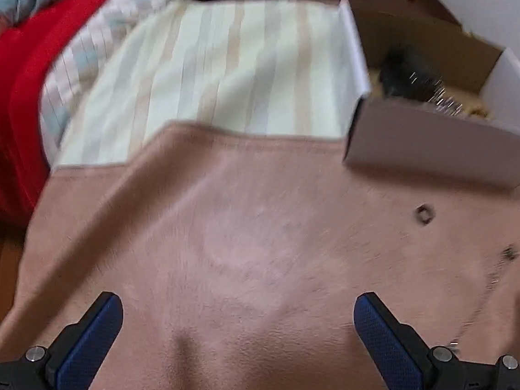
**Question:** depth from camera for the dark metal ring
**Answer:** about 0.169 metres

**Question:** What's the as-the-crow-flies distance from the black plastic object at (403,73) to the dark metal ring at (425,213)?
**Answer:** about 0.113 metres

